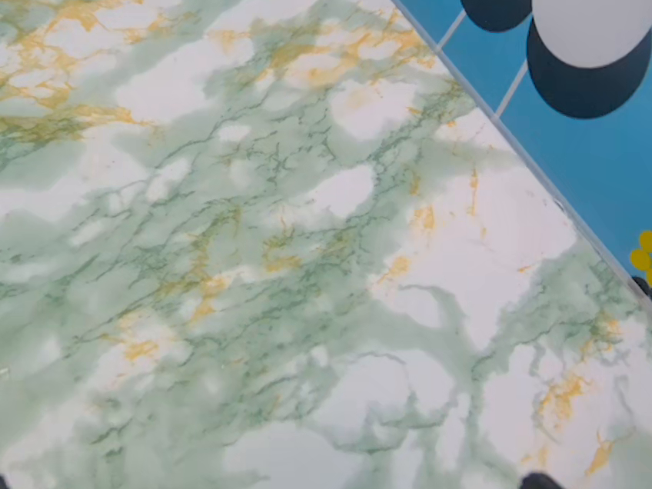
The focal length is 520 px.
1. What depth would a depth sensor at the camera report for the point at (155, 7)?
13.1 in
2. Could you estimate how far the point at (117, 14) is from the camera?
12.6 in
3. Does the point at (130, 414) fall at a range of less than 11 in from the camera? Return a boolean.
true
